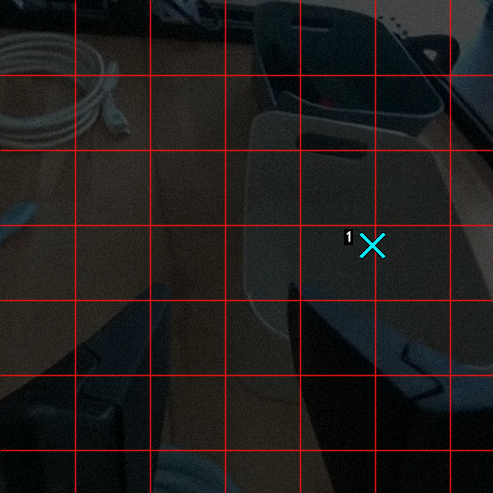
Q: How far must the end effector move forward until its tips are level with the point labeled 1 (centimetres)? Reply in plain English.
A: Along the tool axis, the point labeled 1 sits beyond the tool tip by 26.6 cm.
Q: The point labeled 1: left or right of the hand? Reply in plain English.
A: The side of the gripper that the point labeled 1 is on is the right.
